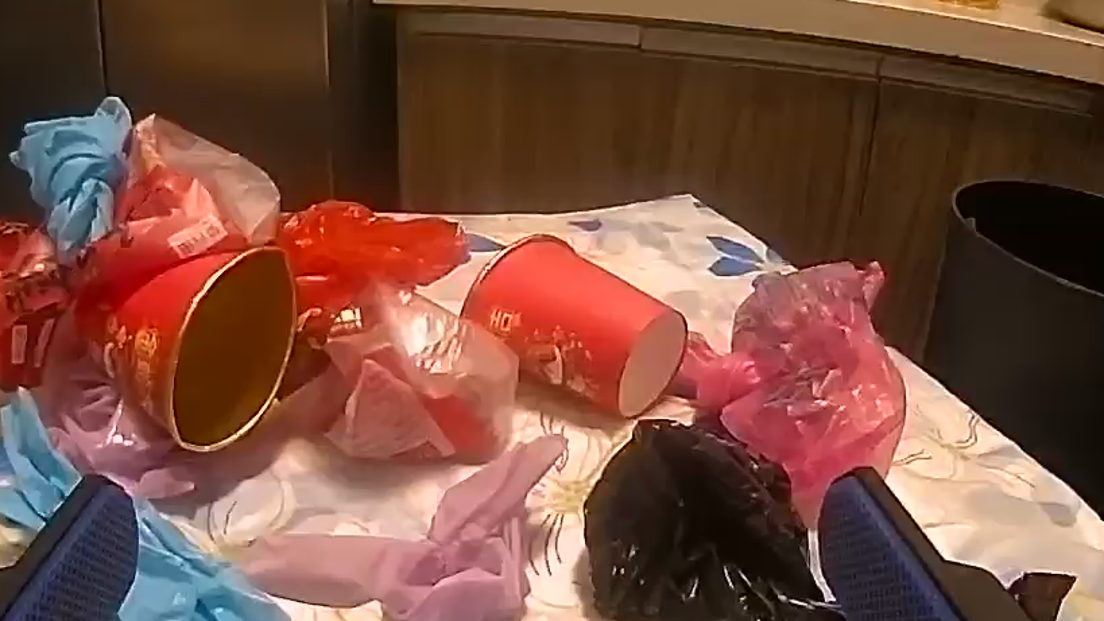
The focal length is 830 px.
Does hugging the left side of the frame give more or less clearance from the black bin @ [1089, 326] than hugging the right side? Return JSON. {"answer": "more"}
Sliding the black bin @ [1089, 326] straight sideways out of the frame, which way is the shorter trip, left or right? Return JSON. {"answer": "right"}
